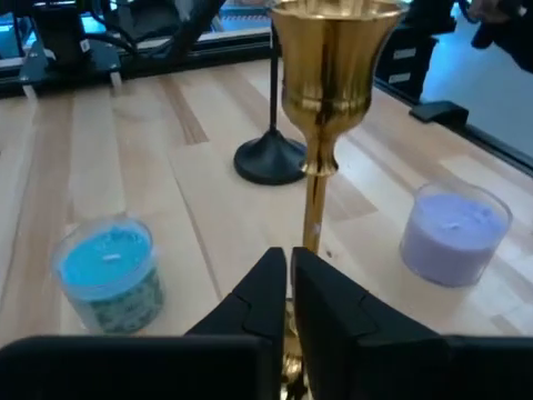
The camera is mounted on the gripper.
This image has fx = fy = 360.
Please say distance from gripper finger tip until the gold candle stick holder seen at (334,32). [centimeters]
6.5 centimeters
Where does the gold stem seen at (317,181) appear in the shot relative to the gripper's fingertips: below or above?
above
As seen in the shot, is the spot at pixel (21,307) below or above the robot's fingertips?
below
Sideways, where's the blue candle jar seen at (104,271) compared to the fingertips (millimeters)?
87 millimeters to the left
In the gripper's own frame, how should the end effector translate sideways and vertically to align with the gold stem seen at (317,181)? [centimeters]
0.8 centimeters to the right, then 2.5 centimeters up
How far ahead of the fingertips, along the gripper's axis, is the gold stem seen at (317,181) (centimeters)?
0.6 centimeters
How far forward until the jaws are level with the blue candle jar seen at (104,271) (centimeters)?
6.2 centimeters
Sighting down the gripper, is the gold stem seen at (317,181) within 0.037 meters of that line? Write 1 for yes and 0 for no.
1
